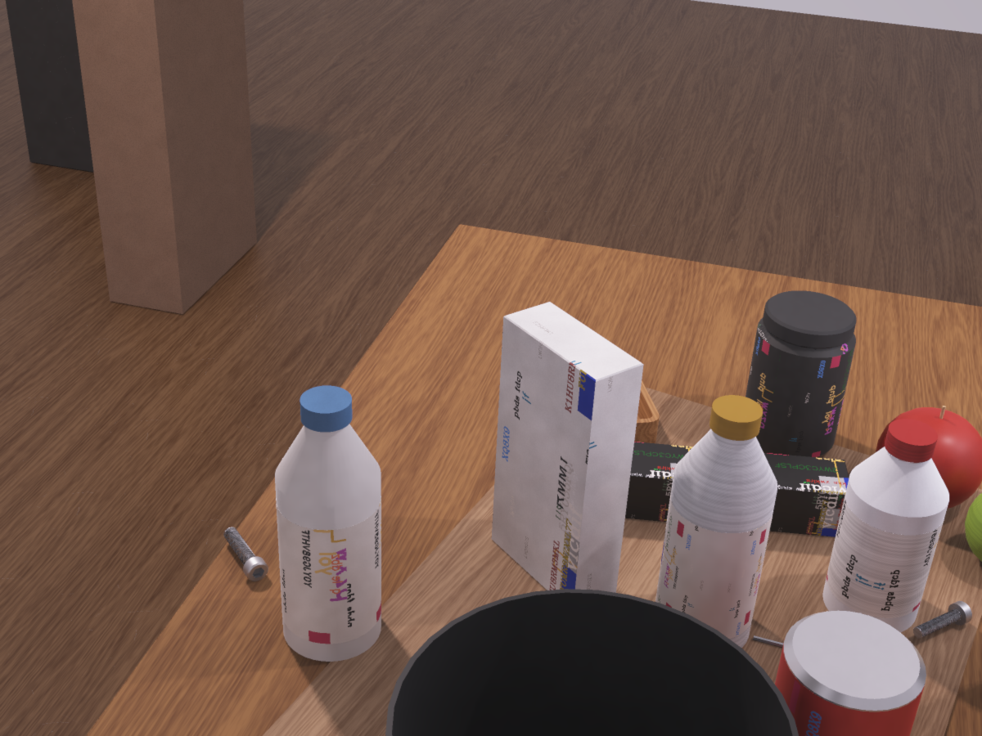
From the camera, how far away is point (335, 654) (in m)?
0.813

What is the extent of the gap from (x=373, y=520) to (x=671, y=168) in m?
2.951

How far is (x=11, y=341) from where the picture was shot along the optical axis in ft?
8.703

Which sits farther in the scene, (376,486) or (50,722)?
(50,722)

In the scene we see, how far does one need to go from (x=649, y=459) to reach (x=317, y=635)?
0.286 m

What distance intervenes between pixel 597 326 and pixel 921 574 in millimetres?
442

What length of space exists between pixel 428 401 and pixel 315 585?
0.319m

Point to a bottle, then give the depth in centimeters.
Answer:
(889, 528), 81.5 centimeters

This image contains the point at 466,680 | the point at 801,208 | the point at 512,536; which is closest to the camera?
the point at 466,680

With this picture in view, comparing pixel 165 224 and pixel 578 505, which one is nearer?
pixel 578 505

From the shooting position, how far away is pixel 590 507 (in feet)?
2.694

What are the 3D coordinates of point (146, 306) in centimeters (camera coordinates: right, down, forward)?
(-74.1, -13.3, 278.7)

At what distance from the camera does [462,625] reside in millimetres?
688

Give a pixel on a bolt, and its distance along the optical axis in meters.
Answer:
[953,616], 0.862 meters

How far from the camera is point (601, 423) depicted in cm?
78.9

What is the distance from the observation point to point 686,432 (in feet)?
3.464

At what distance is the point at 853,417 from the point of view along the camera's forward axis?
1.089m

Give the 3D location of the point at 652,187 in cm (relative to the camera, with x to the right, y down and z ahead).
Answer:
(43.4, -48.5, 347.7)

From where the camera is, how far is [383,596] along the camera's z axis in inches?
34.35
